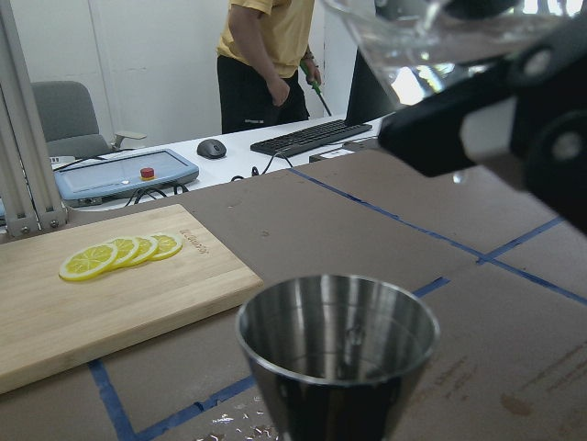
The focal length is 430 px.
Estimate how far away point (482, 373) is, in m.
0.32
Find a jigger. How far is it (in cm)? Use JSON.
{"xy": [339, 346], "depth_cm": 13.5}
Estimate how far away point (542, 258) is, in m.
0.48
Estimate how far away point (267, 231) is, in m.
0.55
